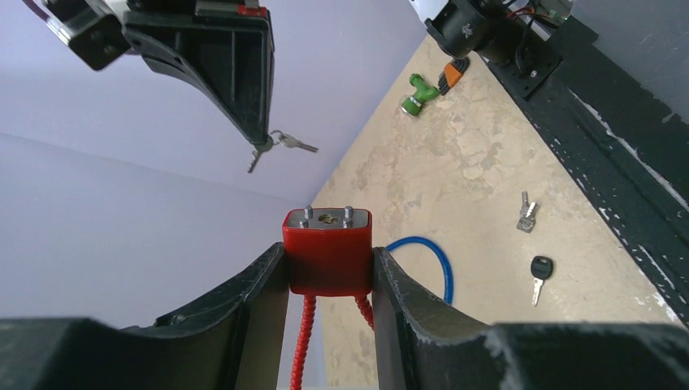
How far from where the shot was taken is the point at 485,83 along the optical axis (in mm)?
600

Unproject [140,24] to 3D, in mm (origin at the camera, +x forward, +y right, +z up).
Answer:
(239, -145, 120)

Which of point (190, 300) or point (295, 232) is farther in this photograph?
point (190, 300)

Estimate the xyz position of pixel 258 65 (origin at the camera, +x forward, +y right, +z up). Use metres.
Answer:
(0.254, -0.067, 0.097)

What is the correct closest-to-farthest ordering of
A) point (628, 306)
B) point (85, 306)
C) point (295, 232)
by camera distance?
point (295, 232) < point (628, 306) < point (85, 306)

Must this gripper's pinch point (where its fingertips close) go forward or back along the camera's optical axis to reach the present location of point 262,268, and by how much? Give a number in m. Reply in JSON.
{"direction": "back", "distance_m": 0.034}

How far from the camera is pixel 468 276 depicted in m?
0.53

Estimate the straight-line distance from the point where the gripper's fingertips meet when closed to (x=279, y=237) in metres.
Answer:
0.96

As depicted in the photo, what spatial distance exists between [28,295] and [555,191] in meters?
0.95

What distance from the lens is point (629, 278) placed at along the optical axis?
35.4 cm

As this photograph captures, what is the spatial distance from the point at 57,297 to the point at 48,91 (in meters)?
0.48

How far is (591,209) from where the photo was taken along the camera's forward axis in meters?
0.40

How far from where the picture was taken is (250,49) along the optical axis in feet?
0.83

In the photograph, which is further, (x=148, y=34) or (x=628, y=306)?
(x=628, y=306)

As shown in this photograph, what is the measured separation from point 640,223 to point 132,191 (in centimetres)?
105.7

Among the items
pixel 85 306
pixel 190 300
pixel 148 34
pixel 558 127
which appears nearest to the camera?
pixel 148 34

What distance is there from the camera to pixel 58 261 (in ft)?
2.44

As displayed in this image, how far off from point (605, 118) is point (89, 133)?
1103 millimetres

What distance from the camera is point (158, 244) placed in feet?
2.87

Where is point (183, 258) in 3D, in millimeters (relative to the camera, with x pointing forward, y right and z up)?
(886, -425, -155)

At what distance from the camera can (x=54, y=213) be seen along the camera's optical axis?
0.80 metres

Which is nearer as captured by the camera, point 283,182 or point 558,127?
point 558,127

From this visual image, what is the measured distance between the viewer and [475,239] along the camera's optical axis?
0.54m

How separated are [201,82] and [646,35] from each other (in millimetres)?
469

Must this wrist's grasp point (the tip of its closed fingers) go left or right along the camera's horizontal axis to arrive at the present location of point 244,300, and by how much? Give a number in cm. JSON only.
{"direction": "left", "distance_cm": 1.8}

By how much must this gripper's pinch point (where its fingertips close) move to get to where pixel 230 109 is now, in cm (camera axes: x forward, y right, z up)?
(10.4, -7.9, 8.8)

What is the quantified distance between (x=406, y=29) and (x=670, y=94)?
1.872ft
